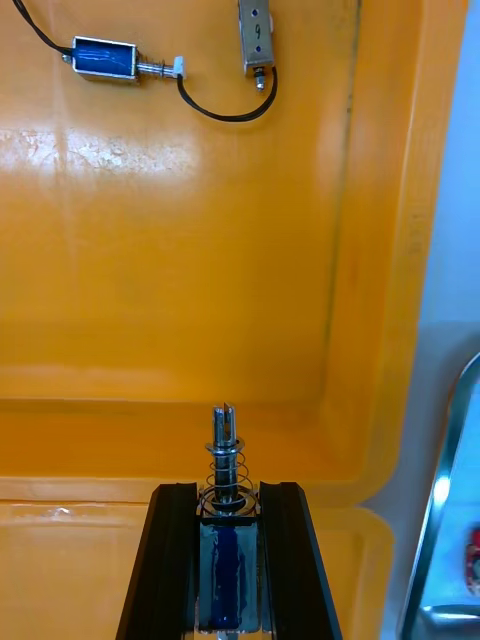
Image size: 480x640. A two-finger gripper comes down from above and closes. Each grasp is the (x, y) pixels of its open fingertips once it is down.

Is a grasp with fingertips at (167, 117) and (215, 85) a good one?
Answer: Yes

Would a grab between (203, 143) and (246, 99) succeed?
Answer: No

